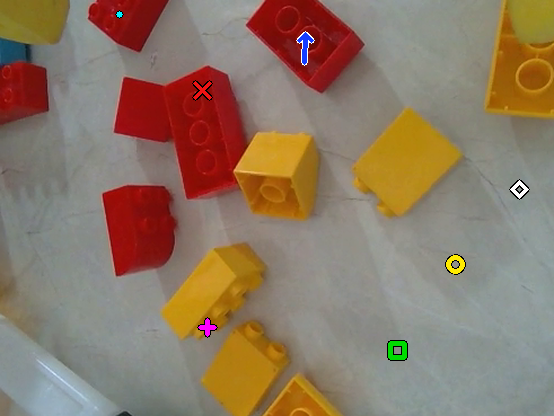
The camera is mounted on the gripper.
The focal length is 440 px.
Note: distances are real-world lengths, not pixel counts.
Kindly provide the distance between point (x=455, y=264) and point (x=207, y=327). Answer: As the crow flies, point (x=455, y=264) to point (x=207, y=327) is 4.9in.
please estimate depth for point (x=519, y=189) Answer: The estimated depth of point (x=519, y=189) from the camera is 7.3in.
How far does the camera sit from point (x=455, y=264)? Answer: Point (x=455, y=264) is at a depth of 7.8in.
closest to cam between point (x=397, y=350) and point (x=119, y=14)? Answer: Checking point (x=397, y=350) against point (x=119, y=14), the one with less depth is point (x=397, y=350).
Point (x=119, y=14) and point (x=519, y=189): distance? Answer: A straight line from point (x=119, y=14) to point (x=519, y=189) would be 9.3in long.
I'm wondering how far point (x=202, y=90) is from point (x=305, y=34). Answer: The straight-line distance between point (x=305, y=34) and point (x=202, y=90) is 2.4in.
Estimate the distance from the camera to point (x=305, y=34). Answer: Looking through the camera, point (x=305, y=34) is about 8.0in away.
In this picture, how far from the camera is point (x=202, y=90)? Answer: Point (x=202, y=90) lies at roughly 9.1in from the camera.
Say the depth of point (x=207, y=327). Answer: Along the camera's viewing axis, point (x=207, y=327) is 9.0in out.
